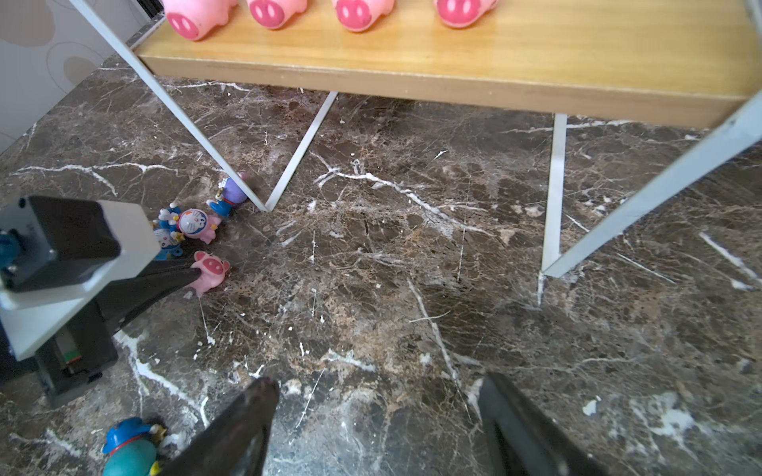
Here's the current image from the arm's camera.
Query: answer left or right: which way must the tiny blue figurine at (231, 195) move to be horizontally centred in the image?
Result: Right
Query: Moving right, would the pig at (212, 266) be retreating from the gripper? True or false?
Result: False
